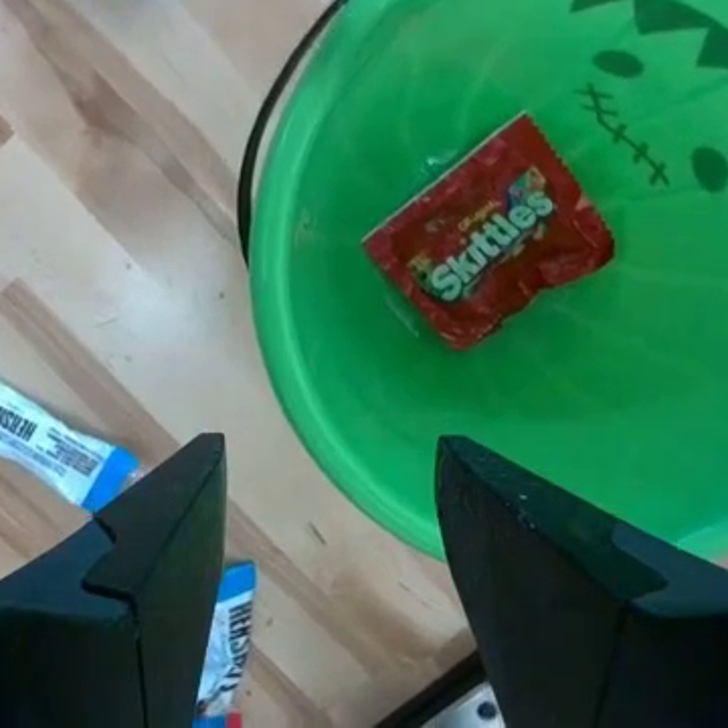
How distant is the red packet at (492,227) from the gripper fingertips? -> 0.192 m.
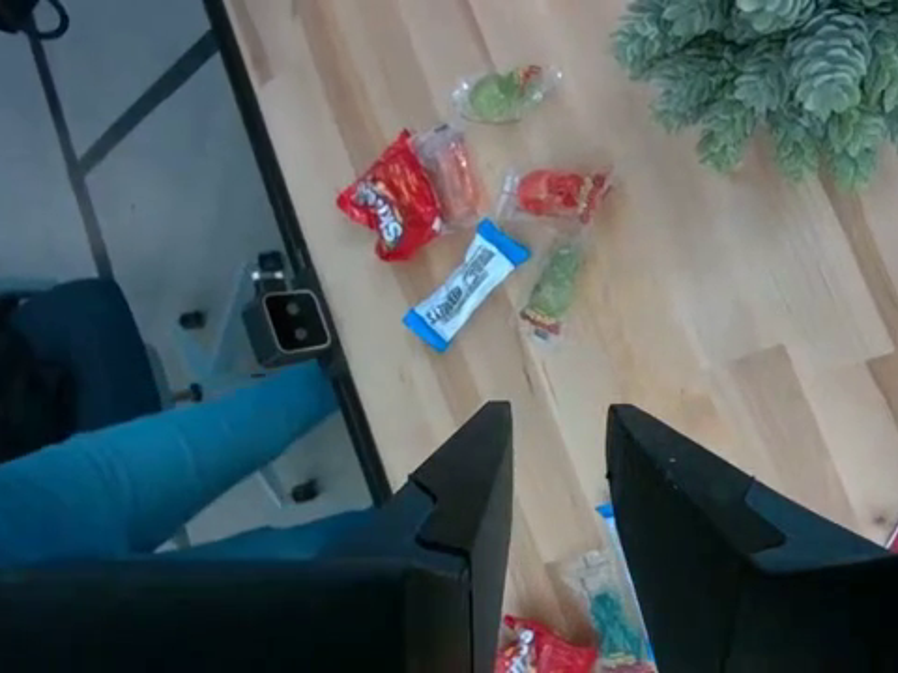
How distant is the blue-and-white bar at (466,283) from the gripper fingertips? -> 0.266 m.
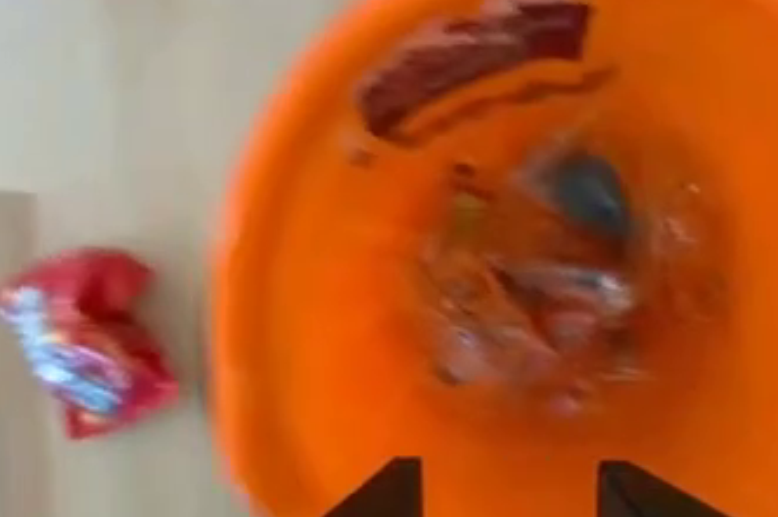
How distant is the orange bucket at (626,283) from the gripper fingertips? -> 0.162 m.
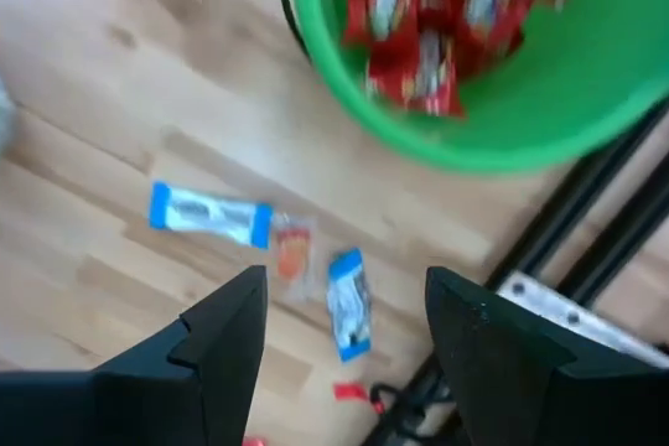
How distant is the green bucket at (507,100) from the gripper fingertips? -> 0.168 m.
